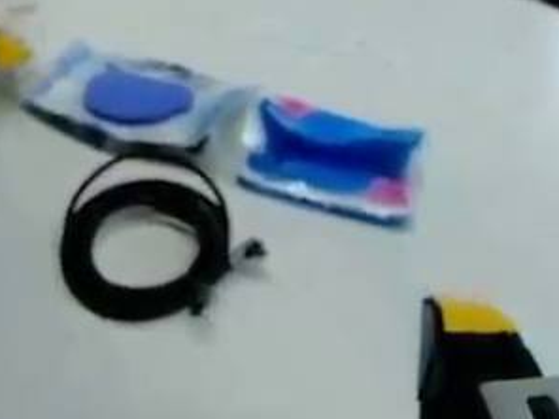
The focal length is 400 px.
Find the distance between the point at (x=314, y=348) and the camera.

21.5 cm

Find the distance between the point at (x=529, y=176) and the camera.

32.7 cm

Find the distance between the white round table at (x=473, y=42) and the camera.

51.8 cm

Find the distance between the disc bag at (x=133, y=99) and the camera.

32.7 cm

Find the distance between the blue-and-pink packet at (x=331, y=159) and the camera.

29.9 cm

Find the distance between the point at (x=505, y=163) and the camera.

33.6 cm

